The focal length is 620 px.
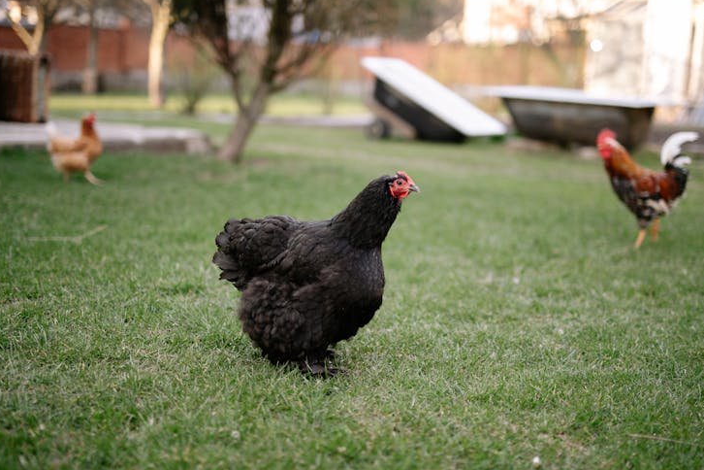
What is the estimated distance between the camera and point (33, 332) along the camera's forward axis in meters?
3.47

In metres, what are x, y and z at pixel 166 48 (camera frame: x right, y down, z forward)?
(-8.41, -8.45, 27.99)

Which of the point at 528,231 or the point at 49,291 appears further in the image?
the point at 528,231

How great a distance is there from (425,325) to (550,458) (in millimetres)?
1522

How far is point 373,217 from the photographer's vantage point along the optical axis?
10.5 ft

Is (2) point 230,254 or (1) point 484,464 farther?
(2) point 230,254

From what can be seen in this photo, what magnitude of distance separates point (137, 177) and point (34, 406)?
5844 mm

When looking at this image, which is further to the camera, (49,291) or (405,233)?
(405,233)

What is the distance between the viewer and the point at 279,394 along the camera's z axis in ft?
9.92

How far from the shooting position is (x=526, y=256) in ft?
19.1

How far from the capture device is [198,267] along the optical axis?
4.91m

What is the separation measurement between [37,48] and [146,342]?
19472 mm

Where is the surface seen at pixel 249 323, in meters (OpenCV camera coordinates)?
(-0.54, 0.47, 3.26)

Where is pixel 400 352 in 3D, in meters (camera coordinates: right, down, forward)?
(0.28, 0.70, 3.68)

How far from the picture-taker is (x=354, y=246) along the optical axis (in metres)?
3.22

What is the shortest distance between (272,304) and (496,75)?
18.4 metres

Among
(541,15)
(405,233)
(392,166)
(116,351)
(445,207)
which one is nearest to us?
(116,351)

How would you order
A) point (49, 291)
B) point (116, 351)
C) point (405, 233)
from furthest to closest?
point (405, 233), point (49, 291), point (116, 351)

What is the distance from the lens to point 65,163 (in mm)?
7306

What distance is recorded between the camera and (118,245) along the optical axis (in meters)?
5.24

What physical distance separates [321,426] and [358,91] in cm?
3329

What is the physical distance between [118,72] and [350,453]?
98.8 ft

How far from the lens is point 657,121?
16052 mm
